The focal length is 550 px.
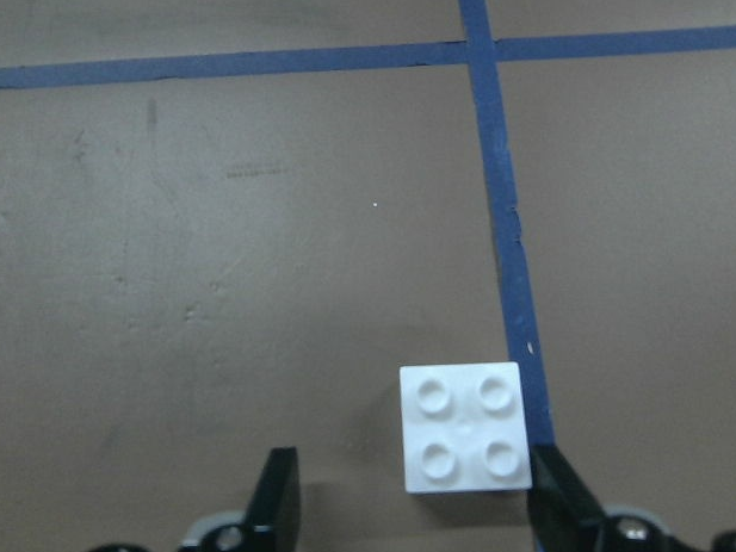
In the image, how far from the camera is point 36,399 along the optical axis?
16.8 cm

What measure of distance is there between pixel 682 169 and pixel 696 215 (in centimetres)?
1.7

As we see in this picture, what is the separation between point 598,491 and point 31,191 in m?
0.205

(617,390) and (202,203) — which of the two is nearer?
(617,390)

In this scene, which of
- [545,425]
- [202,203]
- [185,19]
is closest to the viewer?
[545,425]

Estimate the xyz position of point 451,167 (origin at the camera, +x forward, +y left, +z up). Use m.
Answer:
(0.190, -0.029, 0.037)

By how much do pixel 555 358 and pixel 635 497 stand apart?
0.144 ft

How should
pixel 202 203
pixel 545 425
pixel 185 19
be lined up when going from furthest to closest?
pixel 185 19 > pixel 202 203 > pixel 545 425

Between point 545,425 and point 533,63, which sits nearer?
point 545,425

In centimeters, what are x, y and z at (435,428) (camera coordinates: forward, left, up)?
(14.4, -1.8, -4.0)

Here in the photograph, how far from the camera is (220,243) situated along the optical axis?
0.183m

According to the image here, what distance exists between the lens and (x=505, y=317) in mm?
173

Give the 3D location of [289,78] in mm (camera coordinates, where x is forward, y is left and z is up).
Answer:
(202, 29, 72)

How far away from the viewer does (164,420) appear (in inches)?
6.51

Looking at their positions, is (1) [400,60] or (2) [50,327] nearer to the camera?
(2) [50,327]

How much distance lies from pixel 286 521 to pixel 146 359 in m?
0.069

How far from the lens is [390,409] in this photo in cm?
16.5

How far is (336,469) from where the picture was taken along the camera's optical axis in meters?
0.160

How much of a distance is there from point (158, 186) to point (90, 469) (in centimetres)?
9.2

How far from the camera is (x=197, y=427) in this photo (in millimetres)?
165

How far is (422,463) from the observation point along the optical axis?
0.141 meters

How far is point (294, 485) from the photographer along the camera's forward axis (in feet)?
0.498

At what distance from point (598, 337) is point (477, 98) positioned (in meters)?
0.093
